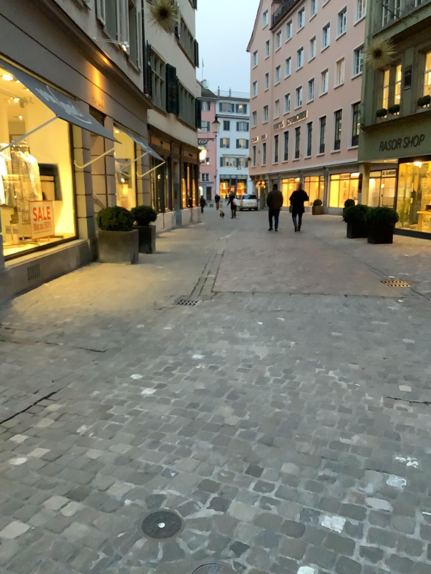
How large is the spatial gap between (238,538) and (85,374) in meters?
1.99

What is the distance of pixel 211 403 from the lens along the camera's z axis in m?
2.99

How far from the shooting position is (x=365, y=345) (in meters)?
4.15

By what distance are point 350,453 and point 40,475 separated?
152 centimetres

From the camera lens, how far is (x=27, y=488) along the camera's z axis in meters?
2.13

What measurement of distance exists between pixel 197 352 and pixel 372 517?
2167 mm

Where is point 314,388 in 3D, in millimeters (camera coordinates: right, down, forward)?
(678, 730, 3244)

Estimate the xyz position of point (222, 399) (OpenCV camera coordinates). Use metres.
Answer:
(0.05, 0.76, 3.05)

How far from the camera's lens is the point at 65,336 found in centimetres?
434

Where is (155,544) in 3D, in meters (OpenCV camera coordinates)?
(-0.22, 0.99, 1.79)

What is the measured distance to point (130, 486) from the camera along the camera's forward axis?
7.00 ft

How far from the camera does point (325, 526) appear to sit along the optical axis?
1.90 meters

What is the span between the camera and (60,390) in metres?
3.23

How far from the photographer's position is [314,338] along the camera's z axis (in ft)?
14.1

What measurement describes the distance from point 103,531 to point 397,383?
2281 mm

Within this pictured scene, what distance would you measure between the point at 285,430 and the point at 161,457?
716 millimetres

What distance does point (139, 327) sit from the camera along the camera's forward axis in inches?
182

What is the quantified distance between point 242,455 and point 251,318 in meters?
2.58
